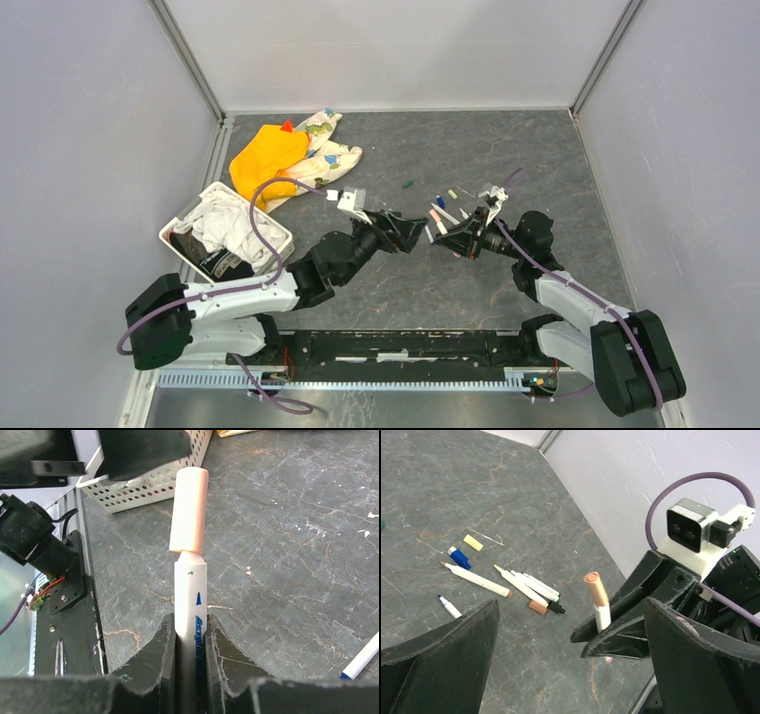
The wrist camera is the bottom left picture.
### How long is the peach pen cap seen at (191,507), measured along its longest visible side (cm)? No need to be exact. Digits only.
3

### How far from the white pen seen at (190,600) is the peach pen cap seen at (191,507) (cm)? No need to be exact. Digits only.
3

### What depth does the camera see the white pen seen at (190,600) at (cm)? No need to be exact. Digits only.
11

### Please report the distance between the lens and the peach pen cap seen at (191,507). [cm] No need to be exact. Digits only.
11

